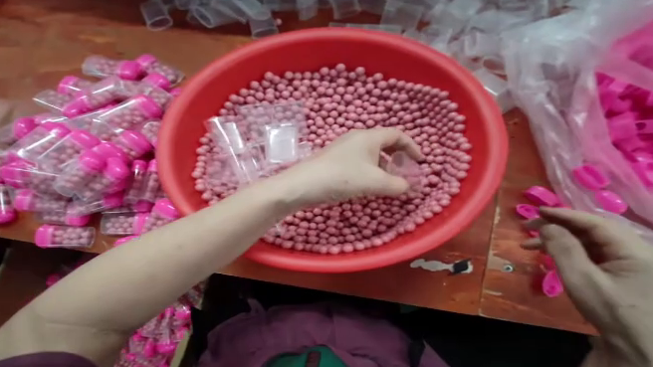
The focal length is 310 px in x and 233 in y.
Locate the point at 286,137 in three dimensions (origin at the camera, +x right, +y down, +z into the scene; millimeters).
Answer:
(-44, -62, 350)

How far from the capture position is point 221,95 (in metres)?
0.368

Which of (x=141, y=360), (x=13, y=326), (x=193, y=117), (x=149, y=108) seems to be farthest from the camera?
(x=141, y=360)

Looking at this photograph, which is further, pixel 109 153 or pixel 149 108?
pixel 149 108

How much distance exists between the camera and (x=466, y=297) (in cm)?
35.8

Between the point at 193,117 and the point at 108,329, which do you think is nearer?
the point at 108,329

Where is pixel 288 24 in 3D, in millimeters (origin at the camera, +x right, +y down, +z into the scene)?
(-60, -306, 533)

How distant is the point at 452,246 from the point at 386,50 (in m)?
0.295

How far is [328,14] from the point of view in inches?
20.84

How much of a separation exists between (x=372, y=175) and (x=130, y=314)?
229 millimetres

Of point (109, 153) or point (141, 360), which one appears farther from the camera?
point (141, 360)

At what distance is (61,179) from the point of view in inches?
13.77

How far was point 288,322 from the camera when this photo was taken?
1.156ft

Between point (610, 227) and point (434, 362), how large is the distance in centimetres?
29.3

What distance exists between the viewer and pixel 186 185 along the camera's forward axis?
1.036ft

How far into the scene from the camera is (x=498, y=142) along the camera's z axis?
0.318 meters

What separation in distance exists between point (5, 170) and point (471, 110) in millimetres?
527

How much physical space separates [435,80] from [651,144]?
0.280m

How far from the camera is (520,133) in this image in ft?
1.477

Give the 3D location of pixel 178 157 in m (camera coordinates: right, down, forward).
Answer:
(-0.153, -0.034, 0.326)

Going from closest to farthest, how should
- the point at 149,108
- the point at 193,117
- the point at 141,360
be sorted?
the point at 193,117 < the point at 149,108 < the point at 141,360

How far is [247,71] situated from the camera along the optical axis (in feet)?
1.212

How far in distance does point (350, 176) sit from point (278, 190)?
0.182ft
